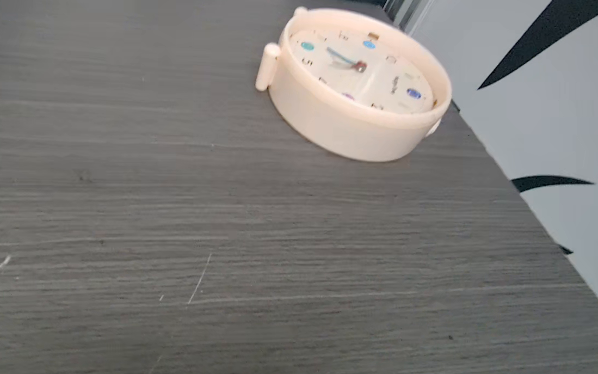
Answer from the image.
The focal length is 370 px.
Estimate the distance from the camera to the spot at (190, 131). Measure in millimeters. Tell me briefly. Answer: About 228 mm from the camera.
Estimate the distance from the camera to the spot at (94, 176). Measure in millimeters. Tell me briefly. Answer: About 180 mm from the camera.
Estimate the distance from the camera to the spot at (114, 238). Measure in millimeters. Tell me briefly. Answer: About 164 mm from the camera.
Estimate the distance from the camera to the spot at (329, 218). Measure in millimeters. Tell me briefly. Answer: About 223 mm from the camera.
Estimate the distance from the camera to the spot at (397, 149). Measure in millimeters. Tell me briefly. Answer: About 265 mm from the camera.
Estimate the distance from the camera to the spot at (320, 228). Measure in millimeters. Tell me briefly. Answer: About 216 mm from the camera.
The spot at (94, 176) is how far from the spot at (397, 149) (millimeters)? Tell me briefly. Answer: That's roughly 193 mm.
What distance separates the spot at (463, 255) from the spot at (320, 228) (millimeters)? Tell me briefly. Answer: Roughly 90 mm.
